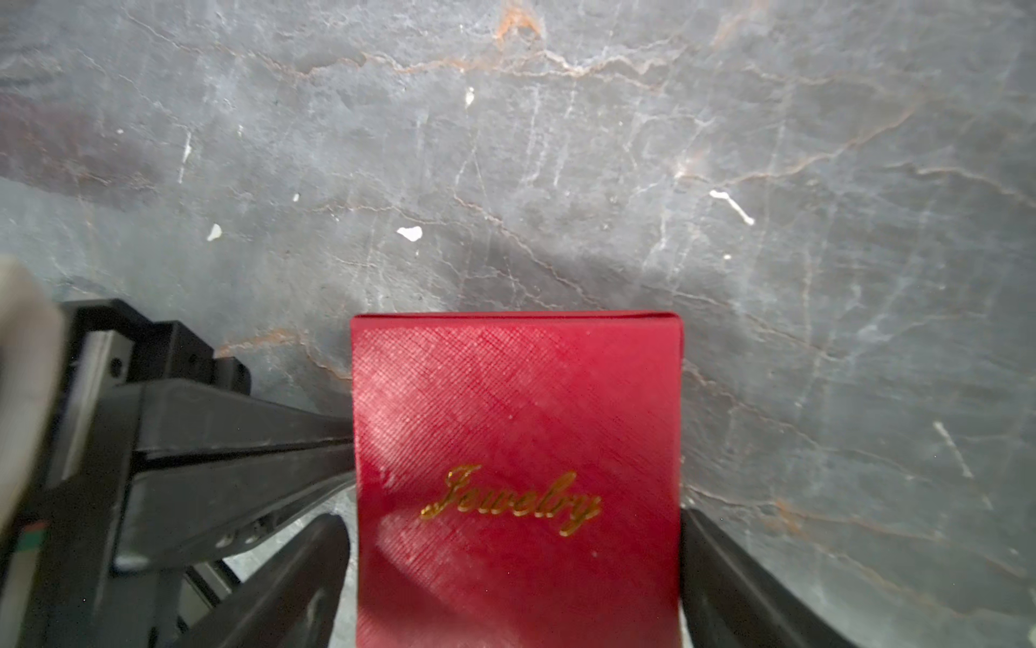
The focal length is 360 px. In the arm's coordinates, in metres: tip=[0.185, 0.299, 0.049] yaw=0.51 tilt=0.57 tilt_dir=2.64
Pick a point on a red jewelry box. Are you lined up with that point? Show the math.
Red jewelry box: at (516, 427)
Going straight down, the gripper lands at: (509, 529)
Offset right in the image ~ 0.003 m
Offset up in the image ~ 0.027 m
Image right, in the arm's axes = (cos(yaw), sin(yaw)) = (cos(0.51), sin(0.51)) = (0.873, 0.488)
Image up, in the arm's axes = (-sin(yaw), cos(yaw)) = (-0.488, 0.873)
Move = offset right * image right + offset up * image up = 0.003 * (0.873, 0.488) + 0.027 * (-0.488, 0.873) = (-0.011, 0.025) m
New position = tip + move = (0.185, 0.299) + (-0.011, 0.025) = (0.174, 0.324) m
Length of the move = sqrt((-0.011)**2 + 0.025**2) = 0.027 m
Lined up (within 0.02 m)? 0.027 >= 0.02, so no
